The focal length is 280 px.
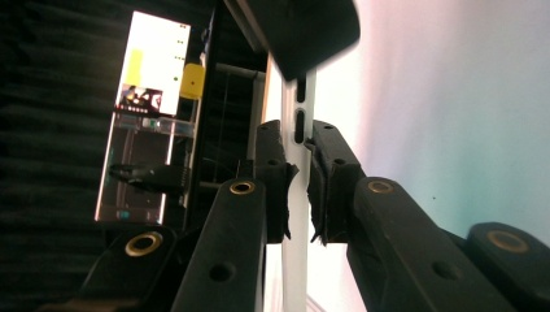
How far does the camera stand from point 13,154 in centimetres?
192.8

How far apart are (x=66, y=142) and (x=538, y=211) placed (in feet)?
8.132

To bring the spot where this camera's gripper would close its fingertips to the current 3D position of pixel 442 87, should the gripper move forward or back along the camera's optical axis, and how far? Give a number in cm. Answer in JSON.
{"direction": "forward", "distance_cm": 5.1}

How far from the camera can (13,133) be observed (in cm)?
193.2

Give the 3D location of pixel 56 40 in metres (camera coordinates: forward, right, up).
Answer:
(2.017, -1.578, 0.832)

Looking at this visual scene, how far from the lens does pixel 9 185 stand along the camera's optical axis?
1.918 meters

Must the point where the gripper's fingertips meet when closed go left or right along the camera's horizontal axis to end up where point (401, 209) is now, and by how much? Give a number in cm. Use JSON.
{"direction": "right", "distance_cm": 2.1}

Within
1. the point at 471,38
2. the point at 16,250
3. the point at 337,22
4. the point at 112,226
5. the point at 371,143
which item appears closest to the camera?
the point at 337,22

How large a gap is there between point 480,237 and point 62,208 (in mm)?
2500

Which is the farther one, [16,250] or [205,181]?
[16,250]

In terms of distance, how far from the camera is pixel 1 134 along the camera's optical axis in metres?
1.916

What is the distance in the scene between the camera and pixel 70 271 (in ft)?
6.564

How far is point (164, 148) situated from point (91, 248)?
1.058m

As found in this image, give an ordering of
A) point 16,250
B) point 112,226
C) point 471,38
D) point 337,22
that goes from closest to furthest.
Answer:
point 337,22 < point 471,38 < point 112,226 < point 16,250

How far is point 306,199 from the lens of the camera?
10.6cm

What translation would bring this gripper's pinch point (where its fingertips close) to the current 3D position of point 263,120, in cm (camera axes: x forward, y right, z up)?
(45.0, -3.2, 7.4)

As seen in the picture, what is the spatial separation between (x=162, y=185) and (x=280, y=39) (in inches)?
51.70

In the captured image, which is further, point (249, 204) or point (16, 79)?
point (16, 79)

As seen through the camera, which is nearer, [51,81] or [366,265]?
[366,265]

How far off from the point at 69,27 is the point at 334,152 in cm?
264.4

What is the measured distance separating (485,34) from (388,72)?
7.1 centimetres

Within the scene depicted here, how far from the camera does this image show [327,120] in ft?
0.950

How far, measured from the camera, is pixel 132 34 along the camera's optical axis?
1.735 metres

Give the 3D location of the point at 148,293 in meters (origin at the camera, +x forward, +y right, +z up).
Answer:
(0.050, -0.023, -0.025)

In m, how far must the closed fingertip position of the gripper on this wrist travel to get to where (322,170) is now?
0.020

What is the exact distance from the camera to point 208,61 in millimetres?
1288

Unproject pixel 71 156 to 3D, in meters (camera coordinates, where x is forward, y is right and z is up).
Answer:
(2.007, -1.458, -0.002)
